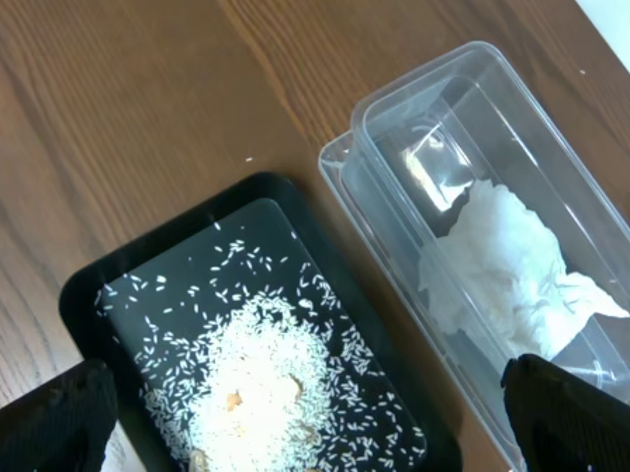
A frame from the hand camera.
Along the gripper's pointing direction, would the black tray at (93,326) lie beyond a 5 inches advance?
Yes

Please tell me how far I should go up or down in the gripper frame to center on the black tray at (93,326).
The up/down move of the end effector in its own frame that lines it up with the black tray at (93,326) is 6.0 inches down.

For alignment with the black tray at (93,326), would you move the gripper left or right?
Aligning the TCP with the black tray at (93,326) requires a shift to the left.

